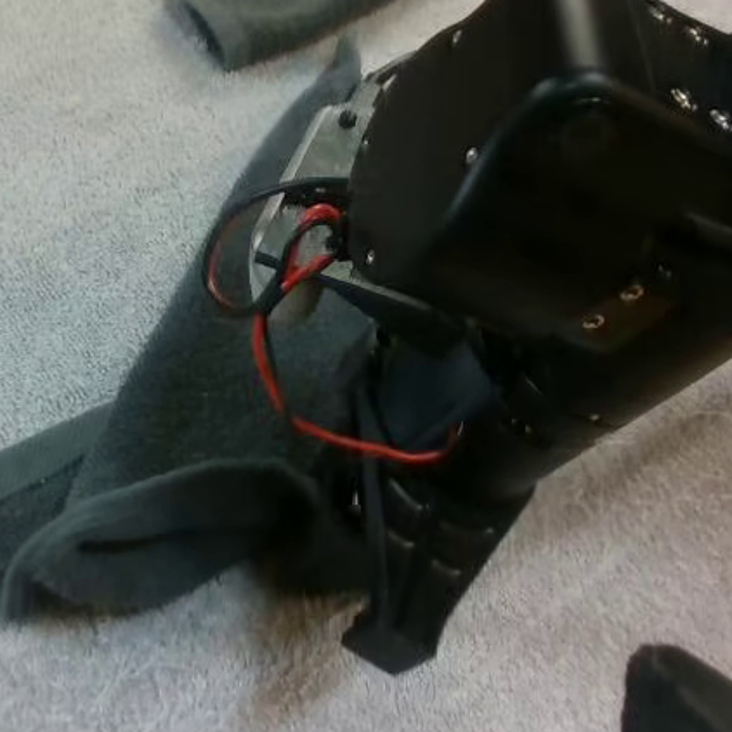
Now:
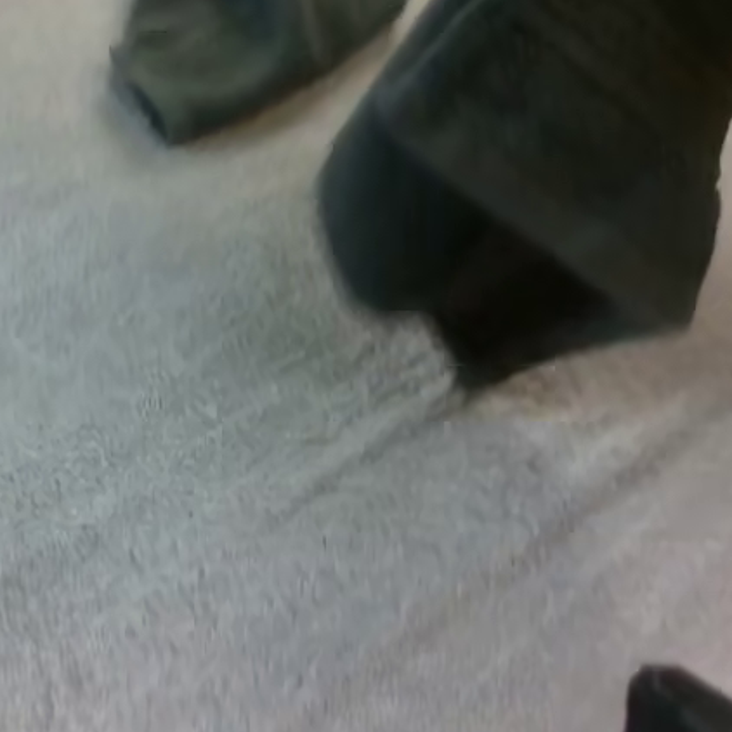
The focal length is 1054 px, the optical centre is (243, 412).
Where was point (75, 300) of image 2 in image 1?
[126, 225]
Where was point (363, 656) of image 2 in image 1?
hidden
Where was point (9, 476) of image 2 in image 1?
[56, 399]
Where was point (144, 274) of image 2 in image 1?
[197, 201]
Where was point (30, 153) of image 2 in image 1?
[83, 74]
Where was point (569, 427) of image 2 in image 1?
hidden
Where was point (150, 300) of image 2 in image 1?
[202, 227]
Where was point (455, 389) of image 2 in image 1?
hidden
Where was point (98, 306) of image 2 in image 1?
[149, 231]
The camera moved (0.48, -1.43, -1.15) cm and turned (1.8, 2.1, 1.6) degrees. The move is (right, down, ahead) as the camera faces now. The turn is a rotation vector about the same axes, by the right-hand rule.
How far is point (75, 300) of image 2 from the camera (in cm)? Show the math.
In image 1: (126, 225)
Lens distortion: small
With the camera's turn undone = (126, 225) rotated by (-1.8, -2.1, -1.6) degrees = (83, 262)
Parallax in y = 262 - 300 = -38 px
Pixels from centre = 262 - 412 = -150 px
Depth = (focal length * move down - pixels from centre * move ahead) / parallax = (1054 * (-1.43) - (-150) * (-1.15)) / (-38) = (-1507.22 - 172.5) / (-38) = -1679.72 / (-38) = 44.2 cm
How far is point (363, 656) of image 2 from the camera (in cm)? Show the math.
In image 1: hidden, so can't triangulate
Depth: about 39.0 cm
